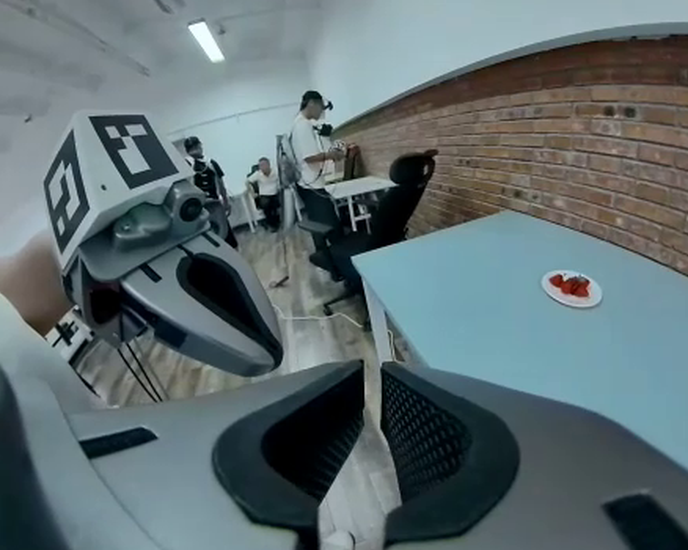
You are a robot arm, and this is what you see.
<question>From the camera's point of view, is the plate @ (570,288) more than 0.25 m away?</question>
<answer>Yes.</answer>
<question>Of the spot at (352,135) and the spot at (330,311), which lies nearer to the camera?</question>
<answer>The spot at (330,311).</answer>
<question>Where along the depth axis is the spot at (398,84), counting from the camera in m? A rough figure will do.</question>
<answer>1.2 m.</answer>
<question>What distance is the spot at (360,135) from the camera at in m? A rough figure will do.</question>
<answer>2.5 m.</answer>
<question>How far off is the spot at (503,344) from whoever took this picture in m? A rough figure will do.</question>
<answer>0.4 m.</answer>
